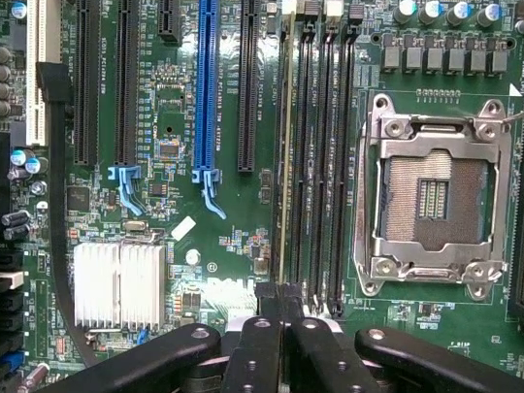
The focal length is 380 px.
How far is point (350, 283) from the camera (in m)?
0.200
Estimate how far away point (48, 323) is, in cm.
20.6
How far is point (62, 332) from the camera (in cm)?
20.6
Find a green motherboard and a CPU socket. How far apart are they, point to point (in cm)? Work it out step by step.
Green motherboard: pixel (325, 72), depth ≈ 19.2 cm
CPU socket: pixel (433, 179), depth ≈ 19.3 cm
Difference across the image ≈ 7.7 cm
Depth difference = 19.3 - 19.2 = 0.1 cm
Straight-line distance = √(difference across the image² + depth difference²) = √(7.7² + 0.1²) = 7.7 cm
